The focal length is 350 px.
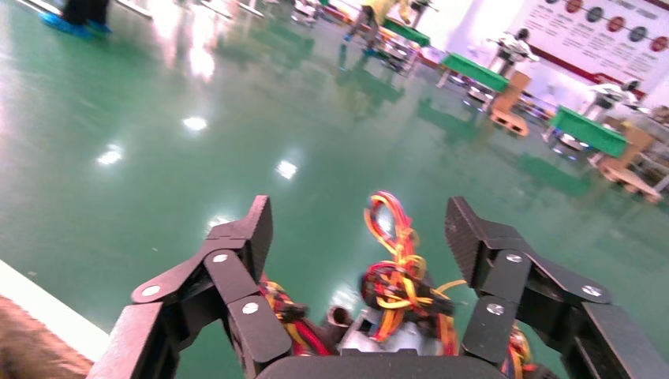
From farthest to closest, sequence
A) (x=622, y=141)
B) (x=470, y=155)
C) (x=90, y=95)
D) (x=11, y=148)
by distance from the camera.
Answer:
1. (x=622, y=141)
2. (x=470, y=155)
3. (x=90, y=95)
4. (x=11, y=148)

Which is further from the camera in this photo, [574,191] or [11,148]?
[574,191]

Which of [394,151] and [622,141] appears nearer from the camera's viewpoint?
[394,151]

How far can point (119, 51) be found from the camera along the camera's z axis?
2.516 metres

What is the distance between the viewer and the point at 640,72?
5.925 metres

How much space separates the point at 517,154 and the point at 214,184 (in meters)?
3.820

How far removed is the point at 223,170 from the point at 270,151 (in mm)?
423

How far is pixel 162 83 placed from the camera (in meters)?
2.397

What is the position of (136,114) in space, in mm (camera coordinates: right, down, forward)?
(-1173, -465, 2007)

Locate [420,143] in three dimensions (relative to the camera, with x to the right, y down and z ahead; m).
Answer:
(0.818, -0.490, 3.375)

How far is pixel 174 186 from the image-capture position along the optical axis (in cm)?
166.7

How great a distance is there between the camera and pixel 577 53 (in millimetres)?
6144

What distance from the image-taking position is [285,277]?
1.511 metres

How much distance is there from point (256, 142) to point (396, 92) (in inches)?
103.93

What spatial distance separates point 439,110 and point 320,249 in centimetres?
342.8

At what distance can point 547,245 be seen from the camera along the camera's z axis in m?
2.819

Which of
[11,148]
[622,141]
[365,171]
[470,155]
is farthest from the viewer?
[622,141]

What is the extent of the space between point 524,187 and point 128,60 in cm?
370.0

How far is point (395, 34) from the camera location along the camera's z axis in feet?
19.115

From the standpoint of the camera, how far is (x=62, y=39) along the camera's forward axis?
236.5cm

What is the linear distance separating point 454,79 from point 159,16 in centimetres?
451.2

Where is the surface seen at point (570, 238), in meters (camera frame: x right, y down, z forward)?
(2.091, 0.399, 3.050)

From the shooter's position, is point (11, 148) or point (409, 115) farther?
point (409, 115)
